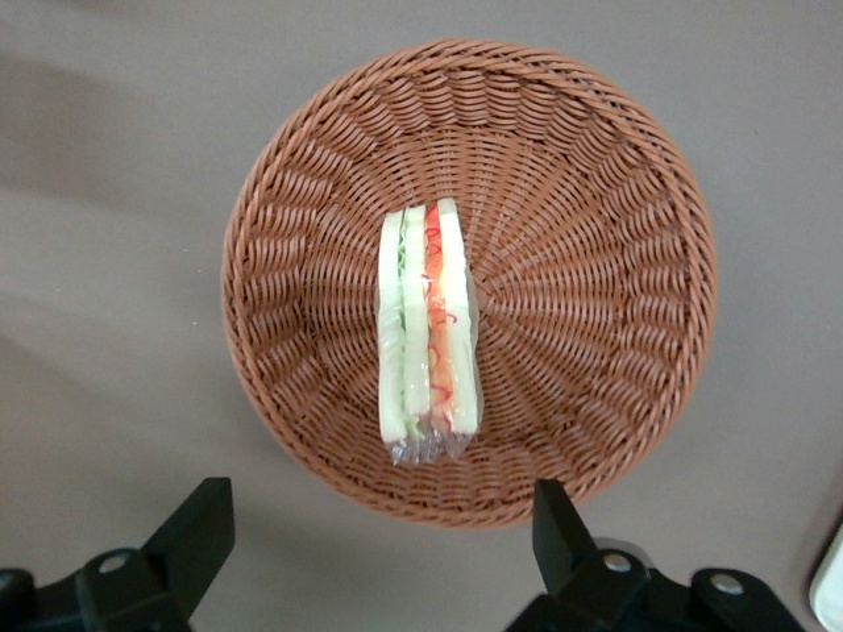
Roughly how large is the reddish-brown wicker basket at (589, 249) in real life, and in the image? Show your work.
True span ≈ 29.0 cm
Edge pixels: (223, 284), (714, 284)
Span in pixels = 714 - 223 = 491 px
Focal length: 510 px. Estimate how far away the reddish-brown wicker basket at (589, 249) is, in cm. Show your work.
Depth = focal length * true span / span in pixels = 510 * 29.0 / 491 = 30.1 cm
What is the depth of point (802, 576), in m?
0.384
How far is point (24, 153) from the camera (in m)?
0.355
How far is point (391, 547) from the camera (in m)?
0.399
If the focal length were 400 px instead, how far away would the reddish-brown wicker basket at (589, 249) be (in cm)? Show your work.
Depth = focal length * true span / span in pixels = 400 * 29.0 / 491 = 23.6 cm
